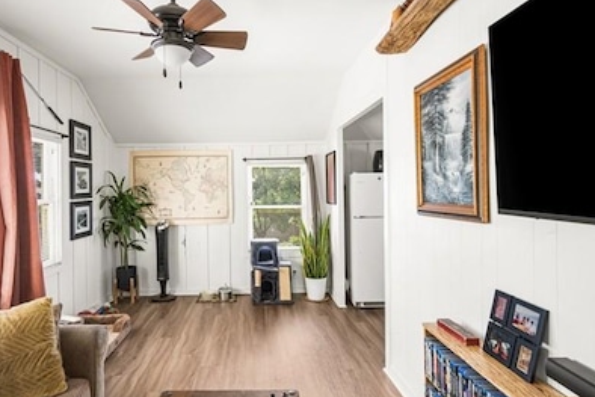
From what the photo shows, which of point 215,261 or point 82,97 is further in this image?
point 215,261

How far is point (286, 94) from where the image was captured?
4728mm

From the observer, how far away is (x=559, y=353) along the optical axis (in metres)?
1.50

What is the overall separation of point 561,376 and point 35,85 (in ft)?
13.1

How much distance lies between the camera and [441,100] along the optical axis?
7.18 feet

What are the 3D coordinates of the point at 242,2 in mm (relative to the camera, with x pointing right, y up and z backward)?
(-384, 1323, -2615)

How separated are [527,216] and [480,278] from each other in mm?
572

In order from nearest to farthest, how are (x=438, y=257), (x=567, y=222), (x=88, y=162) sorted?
(x=567, y=222) → (x=438, y=257) → (x=88, y=162)

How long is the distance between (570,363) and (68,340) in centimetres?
221

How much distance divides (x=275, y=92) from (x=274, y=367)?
3010 mm

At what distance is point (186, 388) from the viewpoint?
2796mm

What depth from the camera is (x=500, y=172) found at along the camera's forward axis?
1.61 meters

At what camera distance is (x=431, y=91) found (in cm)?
231

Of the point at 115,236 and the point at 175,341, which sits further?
the point at 115,236

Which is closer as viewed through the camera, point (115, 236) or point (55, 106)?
point (55, 106)

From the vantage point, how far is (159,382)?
289cm

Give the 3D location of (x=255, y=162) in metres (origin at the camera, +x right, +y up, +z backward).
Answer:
(-0.61, 0.51, -5.46)

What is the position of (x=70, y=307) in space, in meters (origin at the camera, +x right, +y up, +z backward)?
(-2.31, -1.10, -3.82)

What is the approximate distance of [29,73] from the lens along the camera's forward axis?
125 inches

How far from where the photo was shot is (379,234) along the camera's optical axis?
4.92 metres

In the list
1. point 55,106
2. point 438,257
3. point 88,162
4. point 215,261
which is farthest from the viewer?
point 215,261

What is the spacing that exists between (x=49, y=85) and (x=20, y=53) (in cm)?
49

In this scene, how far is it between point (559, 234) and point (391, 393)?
6.15ft
